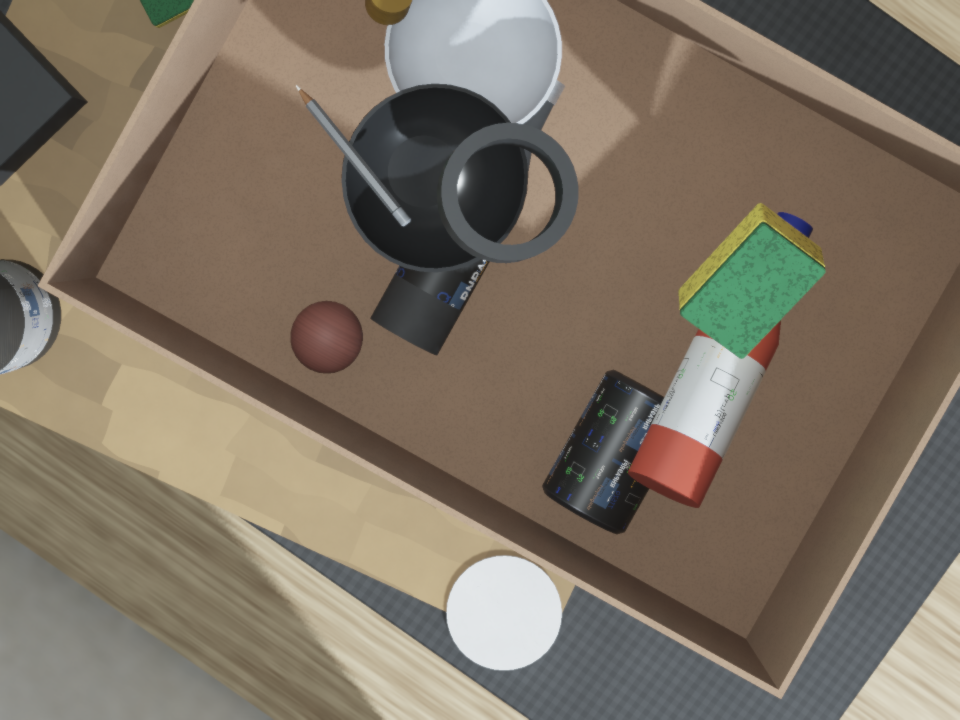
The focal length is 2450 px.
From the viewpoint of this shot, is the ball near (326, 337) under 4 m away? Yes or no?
yes
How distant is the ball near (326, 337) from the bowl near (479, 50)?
roughly 0.25 m
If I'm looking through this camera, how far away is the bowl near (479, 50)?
roughly 1.90 m
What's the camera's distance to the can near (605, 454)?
roughly 1.87 m
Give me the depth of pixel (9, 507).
roughly 2.76 m
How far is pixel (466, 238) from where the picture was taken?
roughly 1.75 m
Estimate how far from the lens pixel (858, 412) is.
roughly 1.94 m
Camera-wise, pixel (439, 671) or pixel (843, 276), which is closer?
pixel (843, 276)
